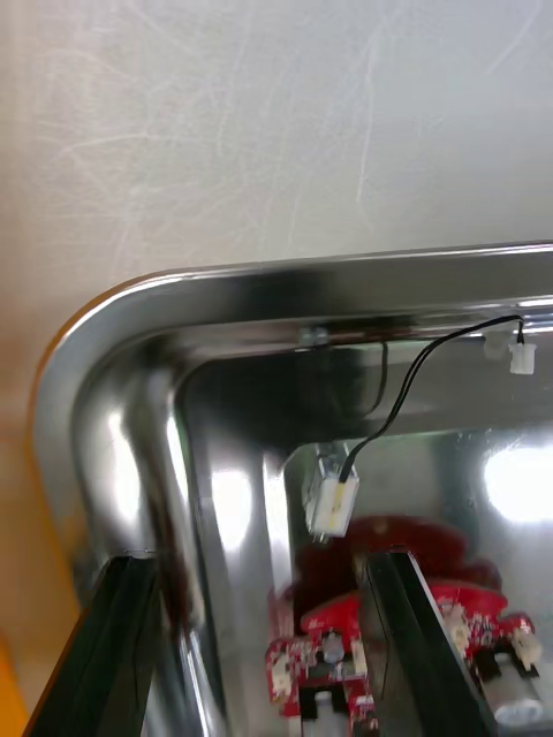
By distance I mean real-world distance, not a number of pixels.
Let me check the distance from the spot at pixel (x=40, y=290) to the spot at pixel (x=455, y=458).
approx. 131 mm
Give me the range from the camera to the spot at pixel (x=512, y=582).
approx. 159 mm
the depth at the spot at pixel (x=455, y=458)?
approx. 141 mm
Can you tell me whether the spot at pixel (x=40, y=290) or the spot at pixel (x=283, y=530) is closer to the camera?
the spot at pixel (x=40, y=290)
